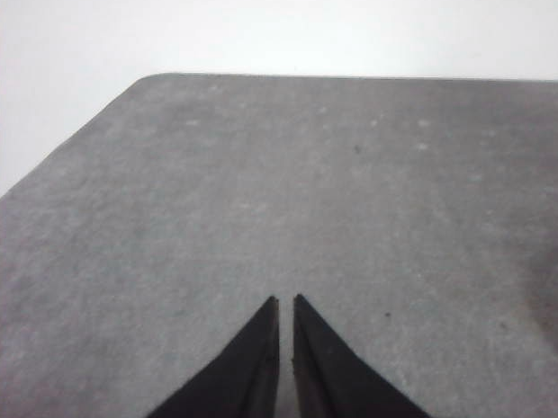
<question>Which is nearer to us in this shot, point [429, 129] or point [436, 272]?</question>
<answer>Point [436, 272]</answer>
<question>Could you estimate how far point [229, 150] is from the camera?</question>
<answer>0.476 meters</answer>
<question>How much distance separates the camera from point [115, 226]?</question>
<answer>0.355 meters</answer>
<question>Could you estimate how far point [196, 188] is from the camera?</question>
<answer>0.406 meters</answer>
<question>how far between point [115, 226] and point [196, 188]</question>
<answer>0.085 meters</answer>
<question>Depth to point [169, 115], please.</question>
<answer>0.568 meters</answer>
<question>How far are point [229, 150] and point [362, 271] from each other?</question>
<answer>0.238 meters</answer>
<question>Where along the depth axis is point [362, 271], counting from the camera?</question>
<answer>0.305 meters</answer>
